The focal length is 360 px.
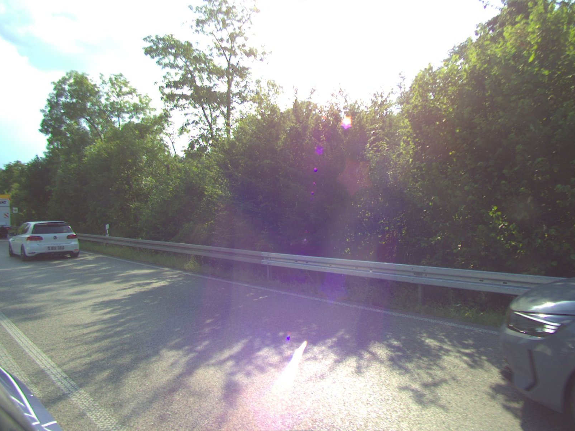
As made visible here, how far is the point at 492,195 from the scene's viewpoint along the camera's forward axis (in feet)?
20.0

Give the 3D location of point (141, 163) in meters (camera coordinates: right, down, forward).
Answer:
(-8.05, -2.80, 20.29)

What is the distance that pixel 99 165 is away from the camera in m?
19.2

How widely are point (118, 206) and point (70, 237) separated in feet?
20.5

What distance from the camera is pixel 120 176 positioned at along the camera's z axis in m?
18.5

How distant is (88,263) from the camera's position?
12.8 metres

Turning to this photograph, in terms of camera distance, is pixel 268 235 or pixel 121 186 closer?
pixel 268 235

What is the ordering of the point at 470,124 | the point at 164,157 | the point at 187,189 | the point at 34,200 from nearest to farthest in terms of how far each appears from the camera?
the point at 470,124 → the point at 187,189 → the point at 164,157 → the point at 34,200

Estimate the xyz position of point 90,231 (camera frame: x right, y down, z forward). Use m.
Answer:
(-12.35, 0.94, 23.13)

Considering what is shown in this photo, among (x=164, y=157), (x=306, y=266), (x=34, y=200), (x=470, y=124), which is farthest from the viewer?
(x=34, y=200)

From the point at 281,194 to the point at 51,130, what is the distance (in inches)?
1181

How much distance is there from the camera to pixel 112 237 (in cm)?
1891

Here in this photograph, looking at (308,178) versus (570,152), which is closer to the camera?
(570,152)

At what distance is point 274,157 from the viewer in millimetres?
10283

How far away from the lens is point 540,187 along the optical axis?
5.59m

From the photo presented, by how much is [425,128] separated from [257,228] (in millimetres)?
5553

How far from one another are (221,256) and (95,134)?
27.0m

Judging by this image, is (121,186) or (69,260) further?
(121,186)

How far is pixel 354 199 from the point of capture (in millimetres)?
10166

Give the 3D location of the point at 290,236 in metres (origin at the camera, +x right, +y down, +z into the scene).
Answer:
(0.10, 0.64, 11.02)

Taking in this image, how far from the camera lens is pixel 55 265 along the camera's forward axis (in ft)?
40.7

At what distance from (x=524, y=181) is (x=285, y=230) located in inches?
253

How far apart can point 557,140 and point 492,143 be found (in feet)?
2.96
